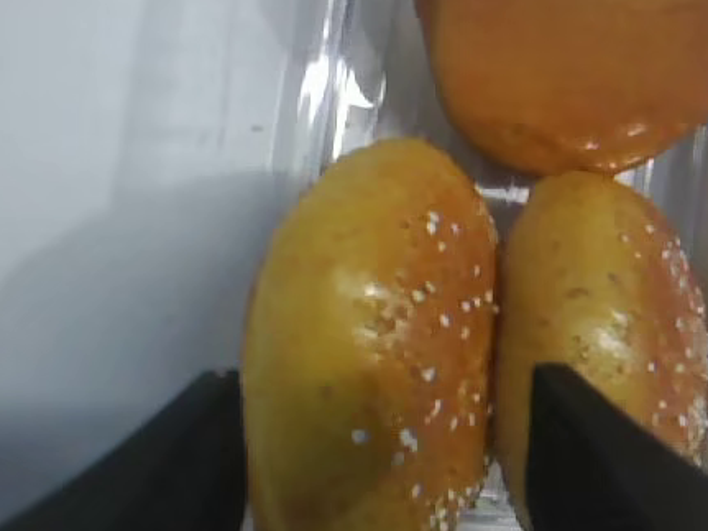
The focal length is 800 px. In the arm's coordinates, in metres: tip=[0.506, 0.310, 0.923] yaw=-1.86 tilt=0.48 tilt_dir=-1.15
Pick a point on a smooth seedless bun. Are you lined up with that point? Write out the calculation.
Smooth seedless bun: at (602, 27)
Going straight down, the gripper lands at: (349, 429)
Error right in the image ~ 0.076 m
Error up in the image ~ 0.080 m
Image right, in the arm's axes = (cos(yaw), sin(yaw)) = (cos(-1.86), sin(-1.86)) = (-0.285, -0.958)
Image up, in the arm's axes = (-sin(yaw), cos(yaw)) = (0.958, -0.285)
Move = error right * image right + error up * image up = 0.076 * (-0.285, -0.958) + 0.080 * (0.958, -0.285) = (0.055, -0.096) m
Goal = tip + move = (0.506, 0.310) + (0.055, -0.096) = (0.561, 0.214) m
Distance to move = sqrt(0.055**2 + (-0.096)**2) = 0.111 m
Lined up (within 0.02 m)? 0.111 >= 0.02, so no
